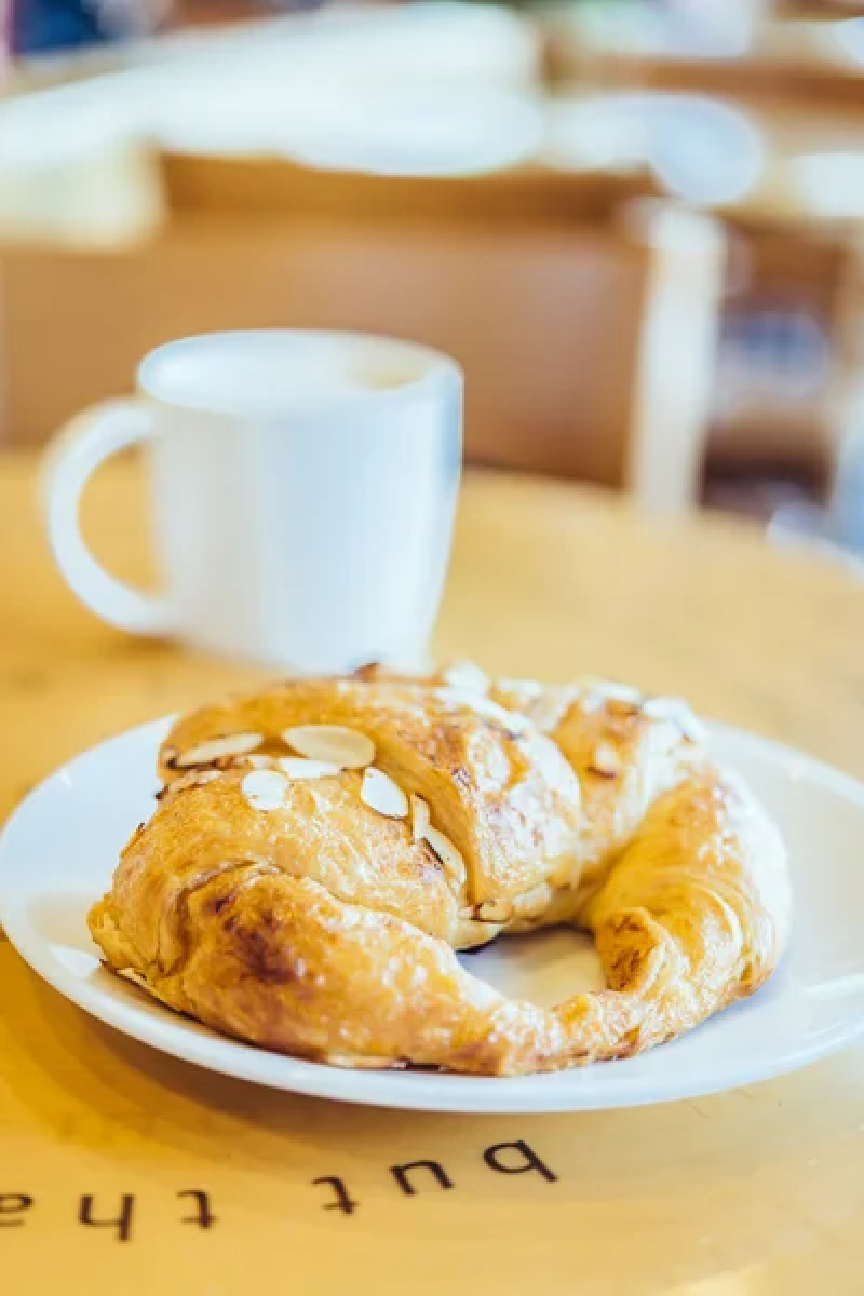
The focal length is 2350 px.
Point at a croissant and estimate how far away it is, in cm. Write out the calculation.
Pixel: (446, 862)
Opposite edges: (115, 875), (783, 869)
Span in pixels = sqrt((783 - 115)^2 + (875 - 869)^2) = 668 px
True span ≈ 13.9 cm
Distance from the camera = focal length * true span / span in pixels = 2350 * 13.9 / 668 = 48.9 cm
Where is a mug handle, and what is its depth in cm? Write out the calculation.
Pixel: (65, 513)
Opposite edges: (85, 411), (111, 625)
Span in pixels = sqrt((111 - 85)^2 + (625 - 411)^2) = 216 px
True span ≈ 6.3 cm
Distance from the camera = focal length * true span / span in pixels = 2350 * 6.3 / 216 = 68.5 cm
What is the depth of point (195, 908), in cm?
47.2
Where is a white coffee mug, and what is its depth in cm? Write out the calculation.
Pixel: (277, 495)
Opposite edges: (48, 504), (454, 491)
Span in pixels = sqrt((454 - 48)^2 + (504 - 491)^2) = 406 px
True span ≈ 11.8 cm
Distance from the camera = focal length * true span / span in pixels = 2350 * 11.8 / 406 = 68.3 cm
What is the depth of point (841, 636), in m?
0.718
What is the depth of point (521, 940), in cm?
51.2
